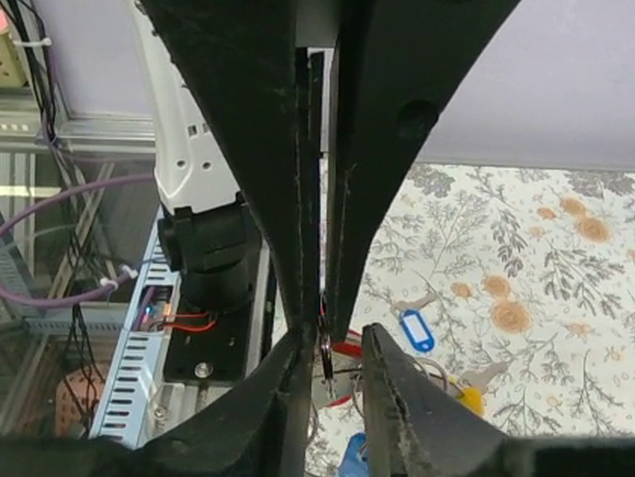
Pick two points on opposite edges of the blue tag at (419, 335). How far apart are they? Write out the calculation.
True size ≈ 4.8 cm
Edges: (406, 310), (428, 352)
Size in pixels = sqrt((428 - 406)^2 + (352 - 310)^2) = 47 px
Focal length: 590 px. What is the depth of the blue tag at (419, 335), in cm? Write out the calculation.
Depth = focal length * true size / size in pixels = 590 * 4.8 / 47 = 60.3 cm
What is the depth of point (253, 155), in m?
0.108
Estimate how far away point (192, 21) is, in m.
0.079
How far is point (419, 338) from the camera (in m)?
0.558
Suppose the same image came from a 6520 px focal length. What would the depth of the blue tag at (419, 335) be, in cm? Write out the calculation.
Depth = focal length * true size / size in pixels = 6520 * 4.8 / 47 = 665.9 cm
